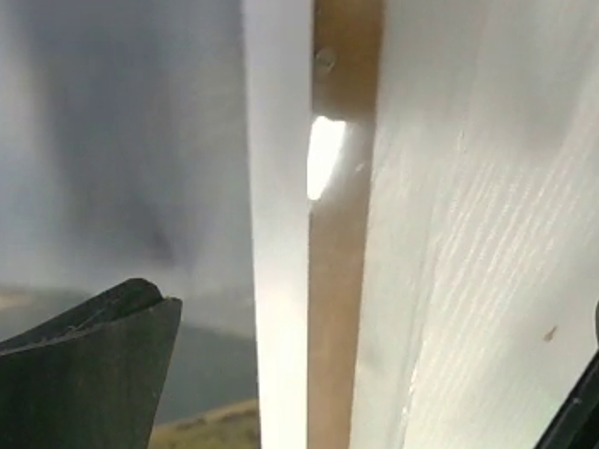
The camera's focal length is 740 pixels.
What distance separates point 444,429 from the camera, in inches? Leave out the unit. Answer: 8.5
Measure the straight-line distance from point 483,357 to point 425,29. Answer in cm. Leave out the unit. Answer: 9.7
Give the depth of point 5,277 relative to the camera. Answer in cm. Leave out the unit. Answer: 16.7
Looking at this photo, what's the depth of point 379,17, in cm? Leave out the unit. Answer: 14.2
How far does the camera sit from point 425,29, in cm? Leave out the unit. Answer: 14.5
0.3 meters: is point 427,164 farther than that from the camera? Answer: No
